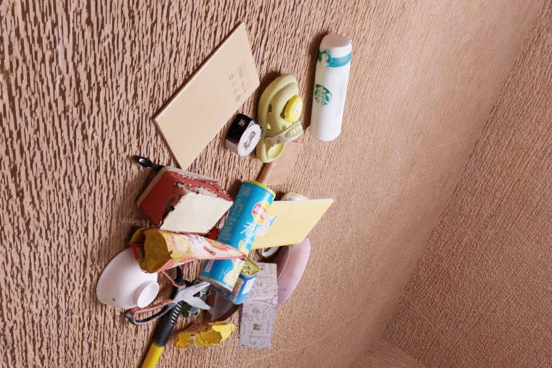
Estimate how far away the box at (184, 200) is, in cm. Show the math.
Edge pixels: (152, 178), (214, 226)
Physical span across the view: about 12.8 cm
Span in pixels = sqrt((214 - 152)^2 + (226 - 178)^2) = 78 px
Focal length: about 590 px
Distance = focal length * physical span / span in pixels = 590 * 12.8 / 78 = 96.8 cm
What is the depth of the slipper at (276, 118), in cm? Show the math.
Edge pixels: (280, 75), (275, 159)
Physical span across the view: about 15.6 cm
Span in pixels = sqrt((280 - 275)^2 + (159 - 75)^2) = 84 px
Distance = focal length * physical span / span in pixels = 590 * 15.6 / 84 = 109.6 cm
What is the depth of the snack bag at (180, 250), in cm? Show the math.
Edge pixels: (129, 243), (244, 258)
Physical span across the view: about 20.1 cm
Span in pixels = sqrt((244 - 129)^2 + (258 - 243)^2) = 116 px
Distance = focal length * physical span / span in pixels = 590 * 20.1 / 116 = 102.2 cm
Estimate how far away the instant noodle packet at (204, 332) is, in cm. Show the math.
Edge pixels: (177, 336), (232, 331)
Physical span across the view: about 12.1 cm
Span in pixels = sqrt((232 - 177)^2 + (336 - 331)^2) = 55 px
Distance = focal length * physical span / span in pixels = 590 * 12.1 / 55 = 129.8 cm
